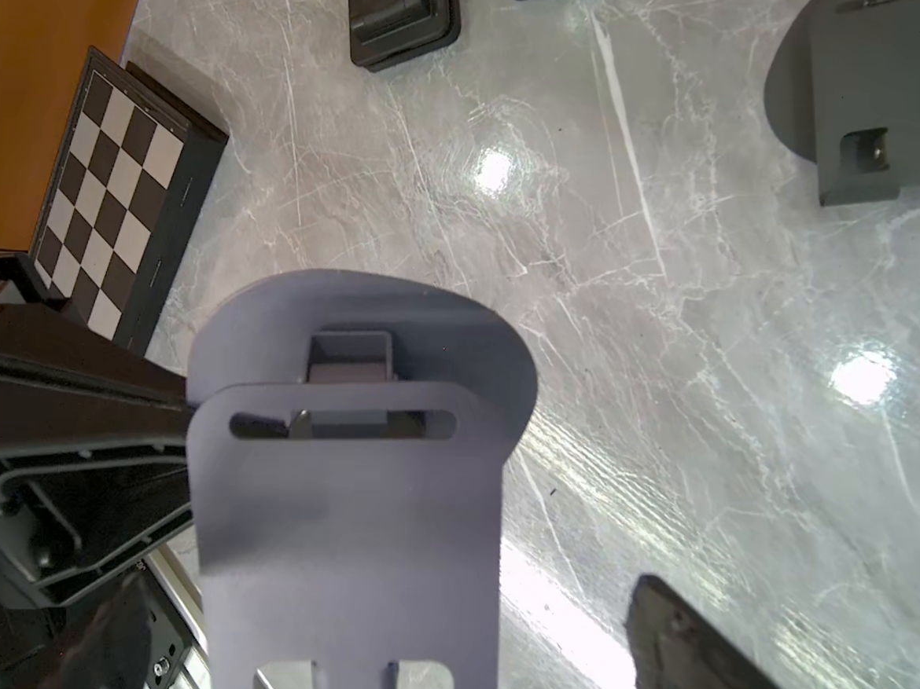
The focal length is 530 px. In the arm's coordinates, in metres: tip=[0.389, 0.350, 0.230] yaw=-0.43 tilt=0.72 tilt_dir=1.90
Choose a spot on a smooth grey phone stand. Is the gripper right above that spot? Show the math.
Smooth grey phone stand: at (910, 56)
Spot straight below the gripper: (391, 604)
Error right in the picture ~ 0.117 m
Error up in the picture ~ 0.145 m
Picture right, in the arm's axes = (cos(yaw), sin(yaw)) = (cos(-0.43), sin(-0.43)) = (0.909, -0.417)
Picture up, in the arm's axes = (-sin(yaw), cos(yaw)) = (0.417, 0.909)
Move = error right * picture right + error up * picture up = 0.117 * (0.909, -0.417) + 0.145 * (0.417, 0.909) = (0.167, 0.083) m
Goal = tip + move = (0.389, 0.350) + (0.167, 0.083) = (0.556, 0.433) m
Distance to move = sqrt(0.167**2 + 0.083**2) = 0.186 m
Lined up (within 0.02 m)? 0.186 >= 0.02, so no
